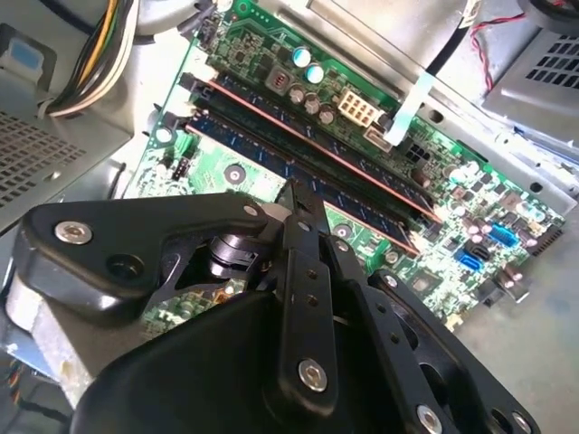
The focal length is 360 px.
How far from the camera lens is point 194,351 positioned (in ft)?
0.211

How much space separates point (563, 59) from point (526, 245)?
0.393 ft

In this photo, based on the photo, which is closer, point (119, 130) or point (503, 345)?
point (119, 130)

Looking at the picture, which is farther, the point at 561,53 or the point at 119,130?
the point at 119,130

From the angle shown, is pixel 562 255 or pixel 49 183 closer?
pixel 49 183

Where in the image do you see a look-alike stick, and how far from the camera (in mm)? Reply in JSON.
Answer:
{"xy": [344, 161], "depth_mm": 170}

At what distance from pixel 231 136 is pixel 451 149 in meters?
0.123

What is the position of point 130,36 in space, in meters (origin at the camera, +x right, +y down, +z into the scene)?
(-0.077, -0.087, 0.172)

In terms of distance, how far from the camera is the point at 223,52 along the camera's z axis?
17.5 centimetres

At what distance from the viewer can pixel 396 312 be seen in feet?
0.355

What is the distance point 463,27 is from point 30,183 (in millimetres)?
191

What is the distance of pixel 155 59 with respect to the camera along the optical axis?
18.3 cm

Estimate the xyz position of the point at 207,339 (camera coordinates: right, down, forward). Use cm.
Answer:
(-1.5, 2.4, 6.8)

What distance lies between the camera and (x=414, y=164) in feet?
0.664

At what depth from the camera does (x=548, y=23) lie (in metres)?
0.138

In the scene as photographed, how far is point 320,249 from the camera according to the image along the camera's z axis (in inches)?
4.75

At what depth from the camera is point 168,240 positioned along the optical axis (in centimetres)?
8.3

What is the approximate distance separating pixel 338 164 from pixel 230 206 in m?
0.101
